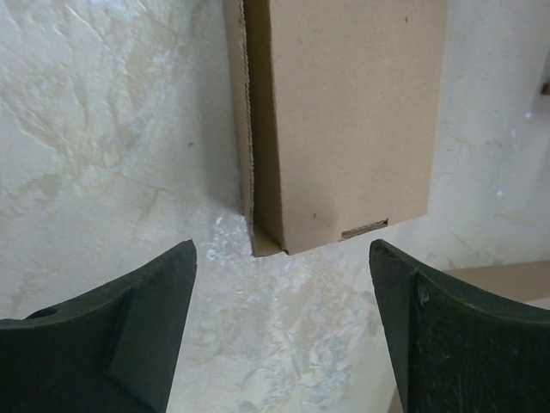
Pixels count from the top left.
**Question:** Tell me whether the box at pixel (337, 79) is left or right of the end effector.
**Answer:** right

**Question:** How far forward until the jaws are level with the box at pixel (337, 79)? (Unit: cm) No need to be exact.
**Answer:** 5

